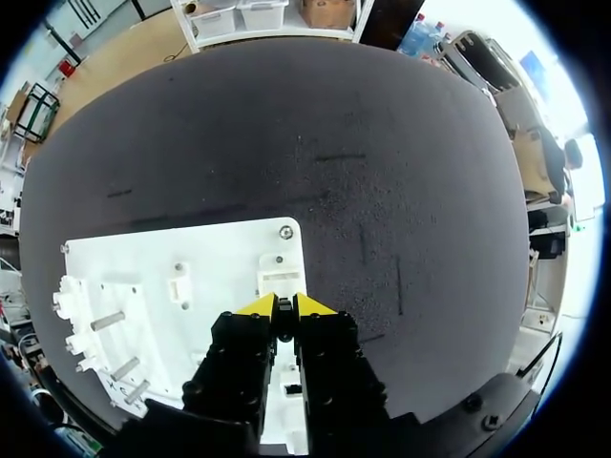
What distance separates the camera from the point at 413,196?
163 millimetres

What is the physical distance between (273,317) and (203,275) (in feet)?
0.256

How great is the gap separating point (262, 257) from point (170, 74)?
0.242m

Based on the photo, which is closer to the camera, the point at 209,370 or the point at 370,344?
the point at 209,370

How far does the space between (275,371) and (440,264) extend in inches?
7.16

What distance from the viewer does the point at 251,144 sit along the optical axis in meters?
0.157

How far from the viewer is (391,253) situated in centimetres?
15.7

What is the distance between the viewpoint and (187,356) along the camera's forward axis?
0.421 ft

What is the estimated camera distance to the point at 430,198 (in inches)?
6.48

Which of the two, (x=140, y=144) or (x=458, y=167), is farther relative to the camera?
(x=458, y=167)

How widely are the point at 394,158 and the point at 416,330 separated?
170mm

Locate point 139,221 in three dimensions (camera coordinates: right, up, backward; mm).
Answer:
(-140, 1, -145)

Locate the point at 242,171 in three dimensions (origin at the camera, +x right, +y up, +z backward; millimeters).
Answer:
(-42, 41, -155)

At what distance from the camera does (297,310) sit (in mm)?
92

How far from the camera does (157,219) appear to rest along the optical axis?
0.480 ft

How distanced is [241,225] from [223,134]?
0.084 m

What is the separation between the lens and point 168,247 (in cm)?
13.7

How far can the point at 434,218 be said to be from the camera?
0.535 feet

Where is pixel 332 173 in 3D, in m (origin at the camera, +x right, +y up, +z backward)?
(0.031, 0.041, -0.160)

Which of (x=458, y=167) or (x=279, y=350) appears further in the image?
(x=458, y=167)

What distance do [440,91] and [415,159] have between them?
155mm

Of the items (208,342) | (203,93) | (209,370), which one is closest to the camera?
(209,370)

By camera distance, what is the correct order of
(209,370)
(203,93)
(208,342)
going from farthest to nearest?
(203,93) → (208,342) → (209,370)
